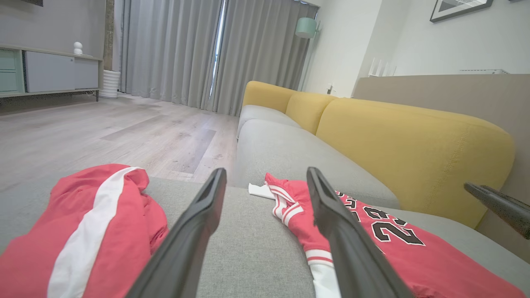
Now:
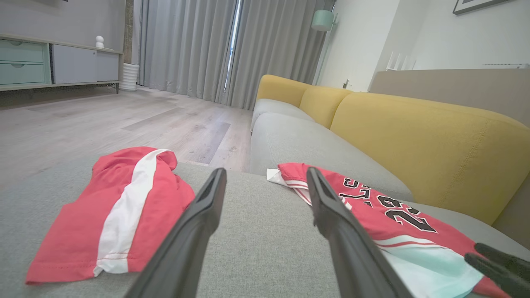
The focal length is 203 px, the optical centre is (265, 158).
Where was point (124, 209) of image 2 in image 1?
[80, 242]
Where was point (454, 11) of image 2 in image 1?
[431, 19]
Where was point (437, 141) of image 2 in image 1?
[420, 146]
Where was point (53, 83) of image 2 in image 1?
[26, 92]
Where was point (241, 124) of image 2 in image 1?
[227, 131]
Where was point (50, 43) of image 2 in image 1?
[23, 49]
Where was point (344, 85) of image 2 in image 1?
[328, 91]
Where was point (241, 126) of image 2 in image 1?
[227, 132]
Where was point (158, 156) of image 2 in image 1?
[126, 176]
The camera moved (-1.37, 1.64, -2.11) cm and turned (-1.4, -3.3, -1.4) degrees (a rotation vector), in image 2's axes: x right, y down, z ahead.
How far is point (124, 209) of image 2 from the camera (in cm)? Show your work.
In image 1: (80, 242)
Lens distortion: too large to triangulate
Depth by eye ~ 22.0 cm
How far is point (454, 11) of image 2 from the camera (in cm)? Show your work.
In image 1: (431, 19)
Lens distortion: too large to triangulate
Depth by eye ~ 132.3 cm
